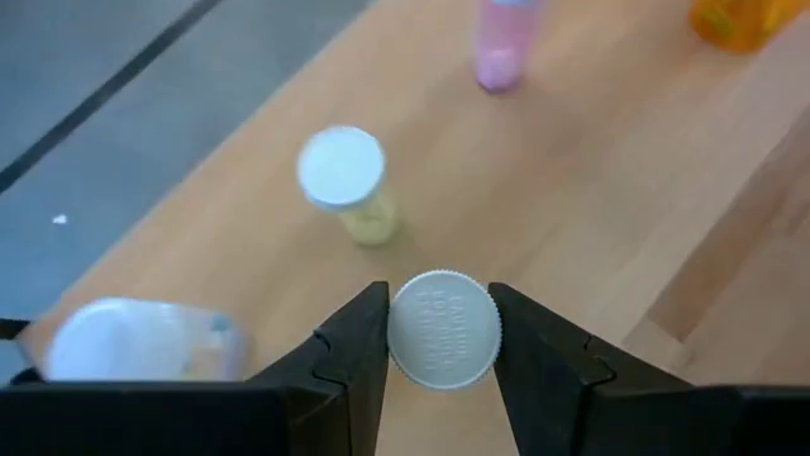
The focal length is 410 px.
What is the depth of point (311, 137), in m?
0.197
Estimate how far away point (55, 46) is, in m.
1.452
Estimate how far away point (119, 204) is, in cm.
126.4
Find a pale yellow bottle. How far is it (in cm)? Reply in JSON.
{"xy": [348, 185], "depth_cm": 12.1}
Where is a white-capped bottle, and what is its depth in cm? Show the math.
Location: (442, 328)
Endpoints: (444, 270), (444, 389)
Size in the image = 389 - 270 = 119 px
Actual size: about 2.5 cm
Depth = focal length * actual size / size in the image = 410 * 2.5 / 119 = 8.6 cm
